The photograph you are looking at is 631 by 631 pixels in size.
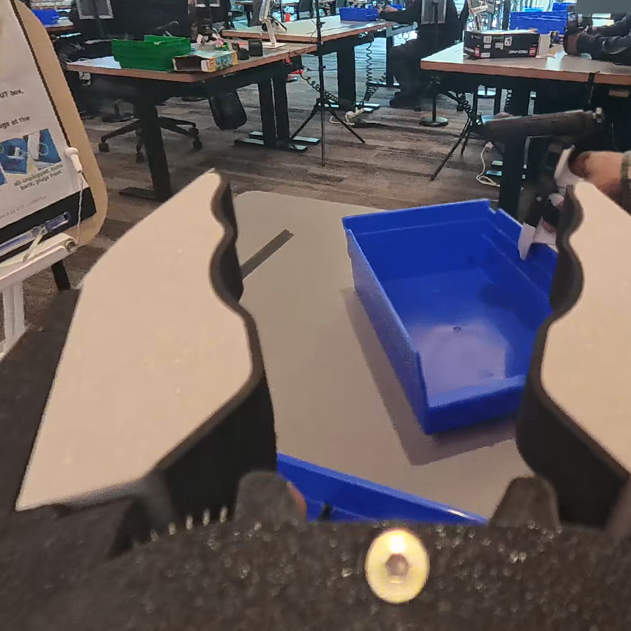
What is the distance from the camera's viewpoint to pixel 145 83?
2.457 m

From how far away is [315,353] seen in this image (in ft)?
1.970

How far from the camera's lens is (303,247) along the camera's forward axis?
2.646 feet

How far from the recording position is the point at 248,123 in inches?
163.44

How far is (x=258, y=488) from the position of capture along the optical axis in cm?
6.6

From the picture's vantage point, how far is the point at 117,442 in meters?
0.073

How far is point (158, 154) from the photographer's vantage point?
8.900ft

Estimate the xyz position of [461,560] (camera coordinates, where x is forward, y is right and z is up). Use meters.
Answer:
(0.054, 0.015, -0.023)

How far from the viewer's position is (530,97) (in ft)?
5.579

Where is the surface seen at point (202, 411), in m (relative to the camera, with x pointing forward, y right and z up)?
(0.074, -0.014, -0.011)

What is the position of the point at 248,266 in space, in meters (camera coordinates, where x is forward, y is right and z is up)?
(0.769, -0.091, 0.079)

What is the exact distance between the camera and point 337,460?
19.13 inches
